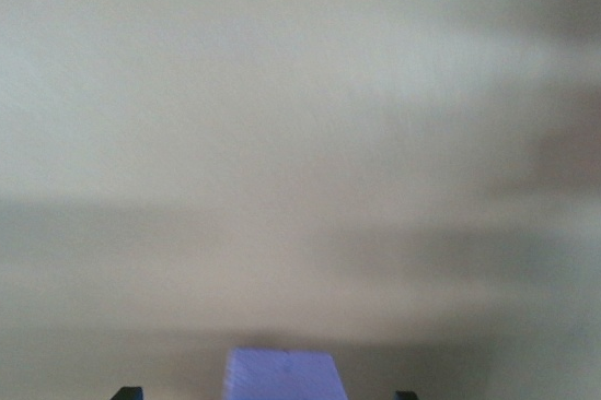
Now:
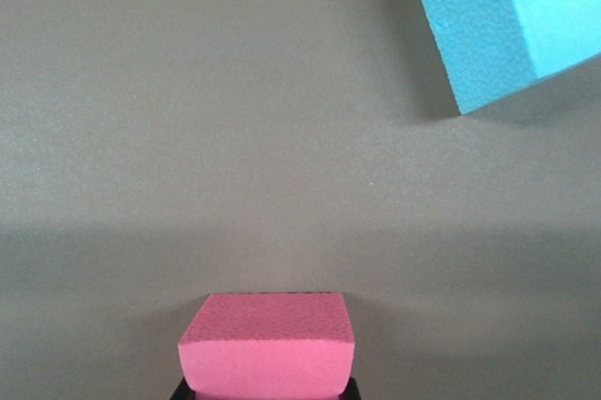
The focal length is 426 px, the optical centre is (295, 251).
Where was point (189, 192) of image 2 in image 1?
[230, 13]
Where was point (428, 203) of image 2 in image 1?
[436, 44]
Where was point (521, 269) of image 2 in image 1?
[510, 113]
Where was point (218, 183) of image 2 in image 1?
[256, 6]
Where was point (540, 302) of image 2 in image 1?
[523, 144]
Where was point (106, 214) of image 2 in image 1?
[154, 27]
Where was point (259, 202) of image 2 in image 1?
[291, 29]
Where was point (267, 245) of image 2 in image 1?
[295, 69]
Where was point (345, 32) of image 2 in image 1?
out of view
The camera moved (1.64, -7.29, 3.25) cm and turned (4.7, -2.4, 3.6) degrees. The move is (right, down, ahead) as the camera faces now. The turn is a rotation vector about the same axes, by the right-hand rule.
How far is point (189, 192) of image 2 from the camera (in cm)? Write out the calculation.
In image 1: (230, 13)
Lens distortion: small
Without the rotation = (230, 13) rotated by (-4.7, 2.4, -3.6) degrees = (237, 62)
Parallax in y = 62 - 192 = -130 px
Pixels from centre = 62 - 251 = -189 px
Depth = (focal length * move down - pixels from centre * move ahead) / parallax = (426 * (-7.29) - (-189) * 3.25) / (-130) = (-3105.54 - (-614.25)) / (-130) = -2491.29 / (-130) = 19.2 cm
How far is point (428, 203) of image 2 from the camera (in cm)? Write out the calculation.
In image 1: (436, 44)
Lens distortion: small
Without the rotation = (436, 44) rotated by (-4.7, 2.4, -3.6) degrees = (439, 74)
Parallax in y = 74 - 203 = -129 px
Pixels from centre = 74 - 251 = -177 px
Depth = (focal length * move down - pixels from centre * move ahead) / parallax = (426 * (-7.29) - (-177) * 3.25) / (-129) = (-3105.54 - (-575.25)) / (-129) = -2530.29 / (-129) = 19.6 cm
